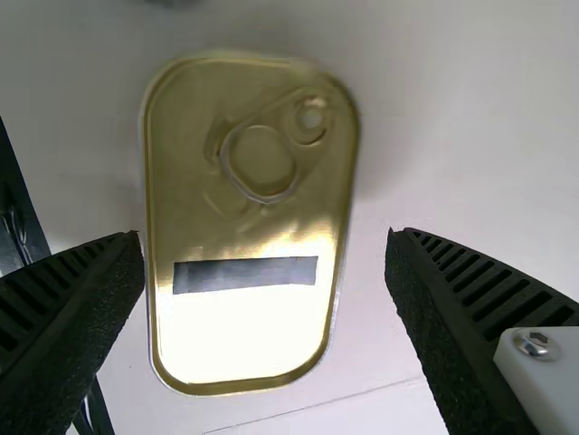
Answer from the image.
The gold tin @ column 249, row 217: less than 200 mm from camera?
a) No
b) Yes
b)
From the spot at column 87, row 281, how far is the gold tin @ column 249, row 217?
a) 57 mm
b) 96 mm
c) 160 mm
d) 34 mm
a)
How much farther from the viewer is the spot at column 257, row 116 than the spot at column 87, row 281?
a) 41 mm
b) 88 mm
a)
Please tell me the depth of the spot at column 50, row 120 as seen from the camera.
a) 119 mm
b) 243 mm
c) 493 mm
a)
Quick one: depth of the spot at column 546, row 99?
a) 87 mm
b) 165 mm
b)
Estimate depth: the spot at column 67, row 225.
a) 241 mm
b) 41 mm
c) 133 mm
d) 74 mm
c)
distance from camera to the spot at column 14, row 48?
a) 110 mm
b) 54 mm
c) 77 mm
a)
